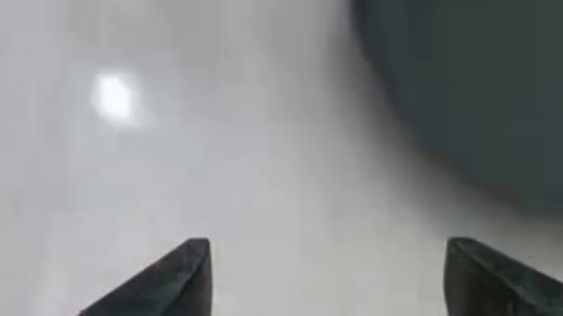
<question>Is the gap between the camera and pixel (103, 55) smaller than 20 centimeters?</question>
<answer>no</answer>
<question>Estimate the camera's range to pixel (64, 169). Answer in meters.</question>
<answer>It's roughly 0.230 meters from the lens.</answer>
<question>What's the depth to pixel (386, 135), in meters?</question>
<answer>Somewhere near 0.256 meters.</answer>
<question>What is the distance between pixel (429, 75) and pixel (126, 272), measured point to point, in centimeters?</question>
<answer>I get 14.8 centimeters.</answer>
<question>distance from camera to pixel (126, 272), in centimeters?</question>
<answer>21.5 centimeters.</answer>
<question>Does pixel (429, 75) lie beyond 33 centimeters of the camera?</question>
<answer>no</answer>
